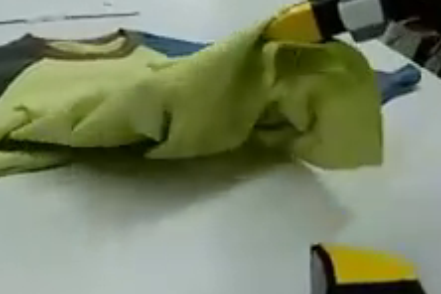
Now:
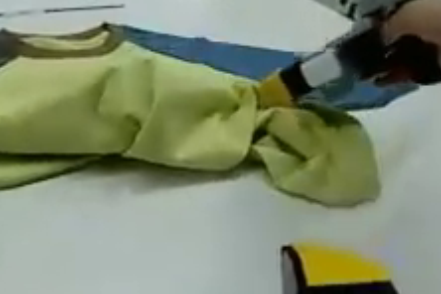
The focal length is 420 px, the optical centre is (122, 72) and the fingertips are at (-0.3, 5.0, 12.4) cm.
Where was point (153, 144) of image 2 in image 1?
[175, 138]
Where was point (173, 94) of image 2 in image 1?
[190, 93]
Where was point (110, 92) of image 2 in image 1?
[130, 90]
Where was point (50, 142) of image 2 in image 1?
[78, 133]
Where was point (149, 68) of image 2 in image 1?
[165, 69]
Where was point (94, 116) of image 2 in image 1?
[116, 111]
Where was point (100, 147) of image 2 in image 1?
[125, 140]
